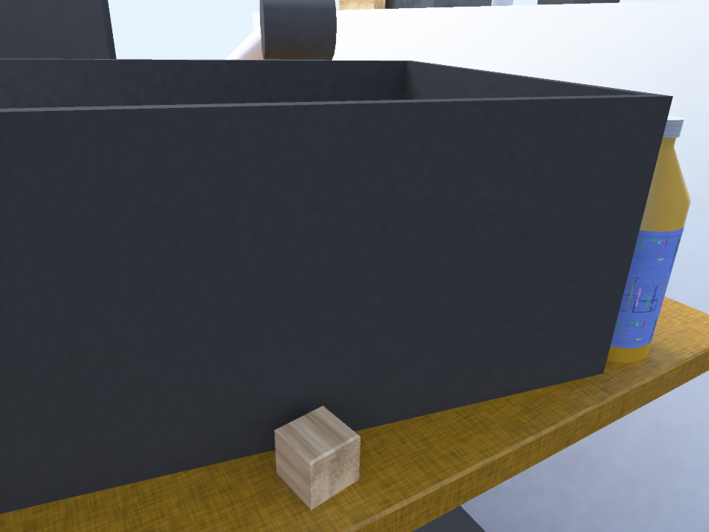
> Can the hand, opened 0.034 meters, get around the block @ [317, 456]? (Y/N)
N.
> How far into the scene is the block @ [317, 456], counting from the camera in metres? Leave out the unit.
0.301
